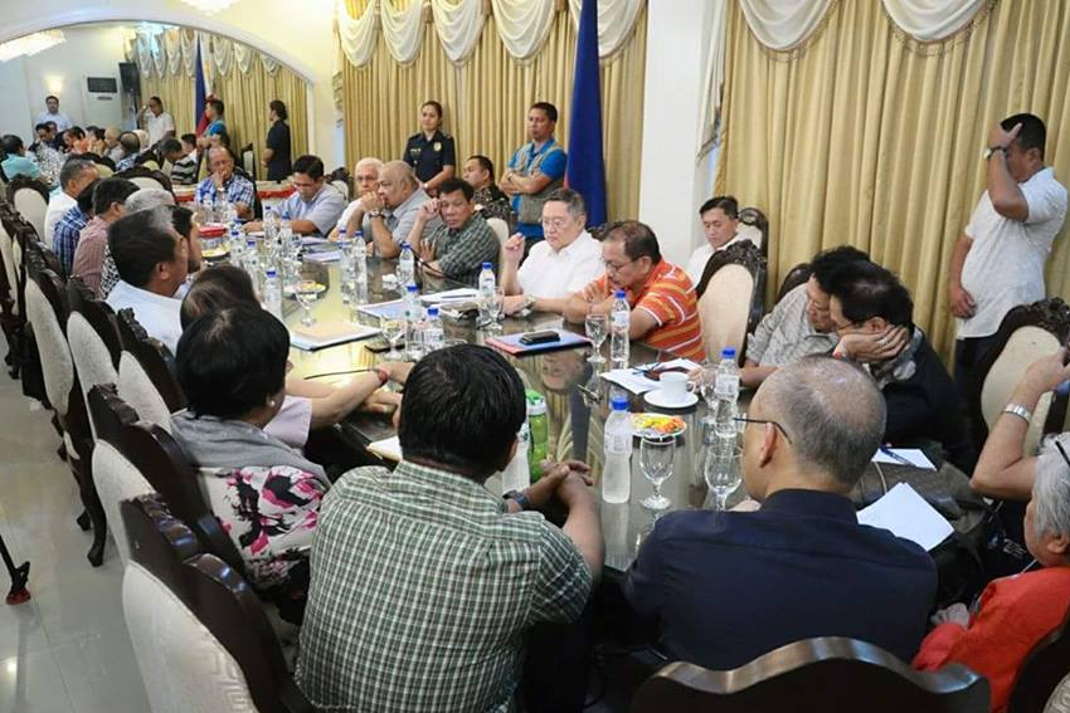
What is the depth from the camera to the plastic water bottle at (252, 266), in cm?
425.0
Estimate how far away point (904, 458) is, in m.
2.02
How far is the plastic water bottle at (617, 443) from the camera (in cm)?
181.6
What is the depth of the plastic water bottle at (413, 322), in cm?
291.0
